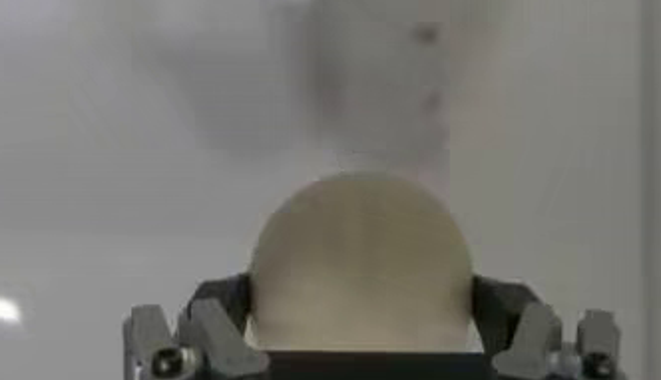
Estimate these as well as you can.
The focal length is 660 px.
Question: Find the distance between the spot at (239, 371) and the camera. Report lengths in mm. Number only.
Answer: 150

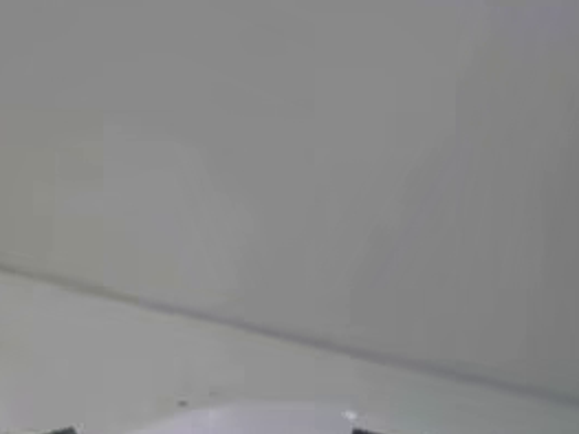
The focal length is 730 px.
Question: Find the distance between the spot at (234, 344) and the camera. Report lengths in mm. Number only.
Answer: 592

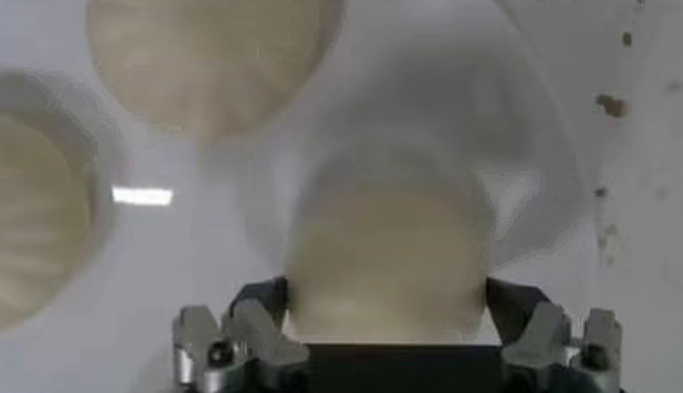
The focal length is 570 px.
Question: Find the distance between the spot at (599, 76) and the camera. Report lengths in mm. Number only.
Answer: 245

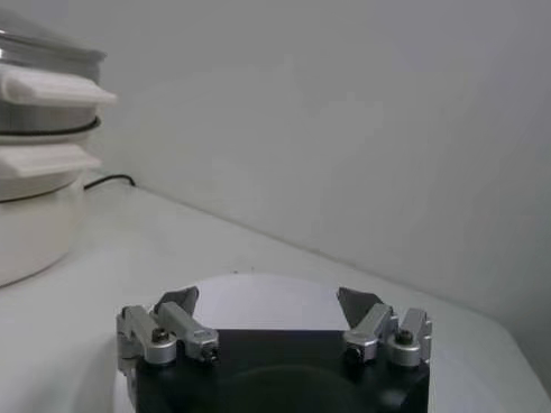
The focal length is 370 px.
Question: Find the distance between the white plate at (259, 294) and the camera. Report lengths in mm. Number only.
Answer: 399

